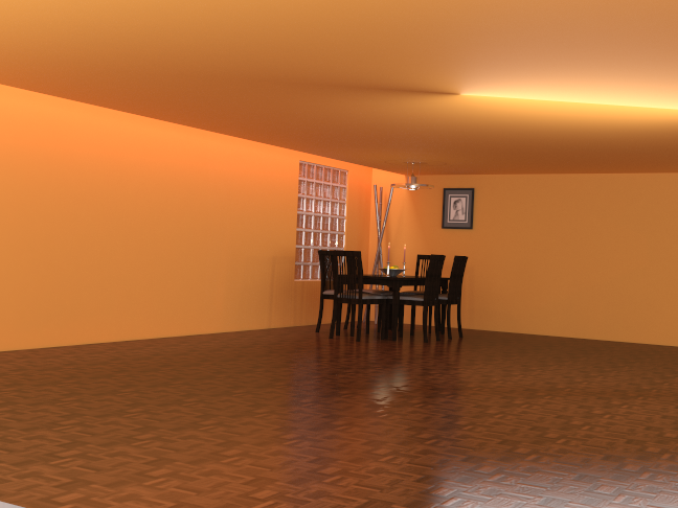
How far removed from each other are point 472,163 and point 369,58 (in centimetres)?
487

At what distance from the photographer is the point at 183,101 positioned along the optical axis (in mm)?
6025

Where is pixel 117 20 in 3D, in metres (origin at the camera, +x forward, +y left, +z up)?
(3.91, 0.94, 1.00)

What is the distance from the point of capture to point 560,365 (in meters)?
7.08

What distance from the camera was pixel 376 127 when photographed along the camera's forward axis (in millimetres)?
6892

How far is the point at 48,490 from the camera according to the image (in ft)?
9.06

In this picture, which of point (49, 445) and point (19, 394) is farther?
point (19, 394)

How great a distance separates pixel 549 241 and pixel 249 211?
332 centimetres

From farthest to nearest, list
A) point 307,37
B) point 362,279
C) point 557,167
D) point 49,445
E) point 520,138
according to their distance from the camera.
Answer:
point 557,167 → point 362,279 → point 520,138 → point 307,37 → point 49,445

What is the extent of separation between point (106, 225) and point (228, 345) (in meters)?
1.35

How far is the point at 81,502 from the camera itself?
8.73ft

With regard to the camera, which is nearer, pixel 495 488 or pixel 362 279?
pixel 495 488

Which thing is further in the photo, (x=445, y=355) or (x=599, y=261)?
(x=599, y=261)

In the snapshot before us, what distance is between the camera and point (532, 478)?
330 centimetres

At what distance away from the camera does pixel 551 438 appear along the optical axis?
408cm

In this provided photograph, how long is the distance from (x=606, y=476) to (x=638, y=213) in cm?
661

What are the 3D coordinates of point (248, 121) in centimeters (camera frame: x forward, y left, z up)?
(685, 67, 98)

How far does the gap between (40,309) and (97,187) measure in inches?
41.7

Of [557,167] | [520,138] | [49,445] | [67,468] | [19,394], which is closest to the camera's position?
[67,468]

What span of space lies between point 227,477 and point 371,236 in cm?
802

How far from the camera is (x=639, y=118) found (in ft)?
20.0

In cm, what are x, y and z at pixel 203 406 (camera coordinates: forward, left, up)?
(443, 65, -73)

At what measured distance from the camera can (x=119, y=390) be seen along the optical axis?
4771 mm
